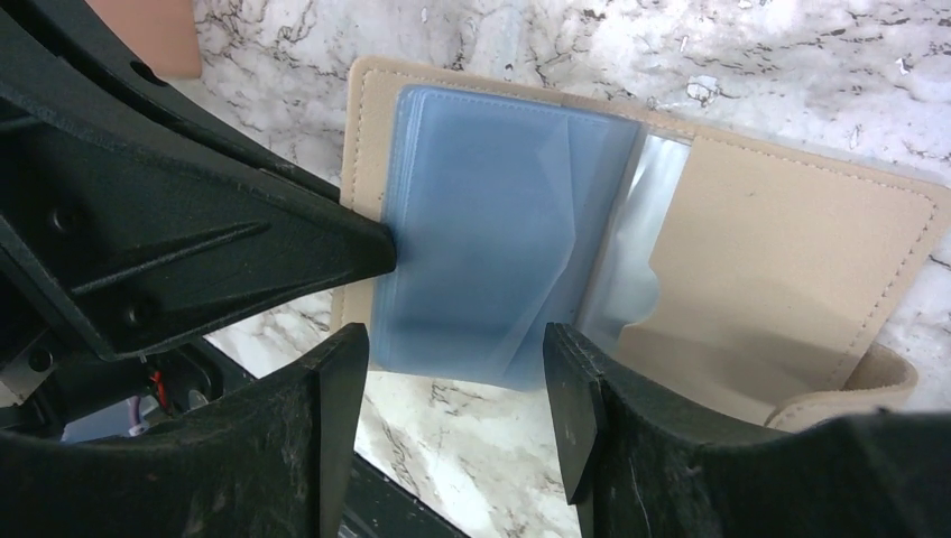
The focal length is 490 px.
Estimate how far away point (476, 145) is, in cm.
12.6
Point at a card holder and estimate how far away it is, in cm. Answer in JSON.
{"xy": [506, 165], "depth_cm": 12.9}
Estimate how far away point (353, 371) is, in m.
0.128
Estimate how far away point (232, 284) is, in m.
0.135
